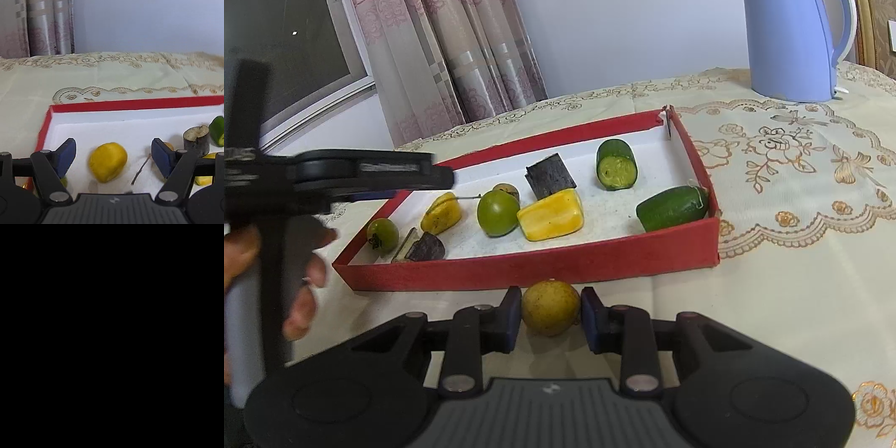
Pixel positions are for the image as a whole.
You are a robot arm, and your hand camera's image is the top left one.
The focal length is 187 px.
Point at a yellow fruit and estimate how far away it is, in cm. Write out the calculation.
Pixel: (108, 161)
Endpoints: (92, 174), (124, 148)
Size in the image = √((124 - 92)² + (174 - 148)²) = 41 px
Physical size ≈ 4.6 cm
Depth = focal length · physical size / size in the image = 187 · 4.6 / 41 = 21.0 cm
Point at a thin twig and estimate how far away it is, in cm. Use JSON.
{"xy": [140, 169], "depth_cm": 21.1}
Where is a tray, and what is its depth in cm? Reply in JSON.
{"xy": [140, 103], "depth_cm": 28.4}
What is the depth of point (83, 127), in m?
0.272
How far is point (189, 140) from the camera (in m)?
0.210
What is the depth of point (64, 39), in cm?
103.5
